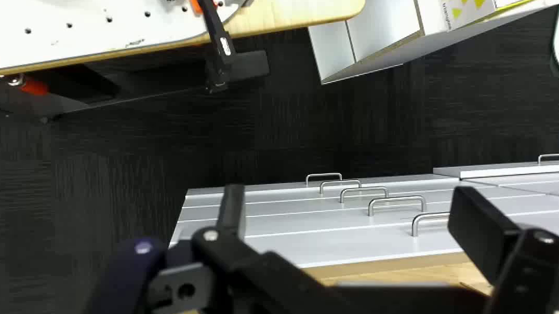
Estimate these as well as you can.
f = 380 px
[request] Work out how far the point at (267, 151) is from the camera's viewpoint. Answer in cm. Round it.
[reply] 127
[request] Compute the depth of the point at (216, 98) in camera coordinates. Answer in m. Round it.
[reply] 1.23
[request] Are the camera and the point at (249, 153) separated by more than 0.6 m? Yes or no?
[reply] yes
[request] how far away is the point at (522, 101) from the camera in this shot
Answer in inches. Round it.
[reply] 57
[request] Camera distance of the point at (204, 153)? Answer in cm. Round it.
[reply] 122
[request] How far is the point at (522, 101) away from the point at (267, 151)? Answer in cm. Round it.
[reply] 99
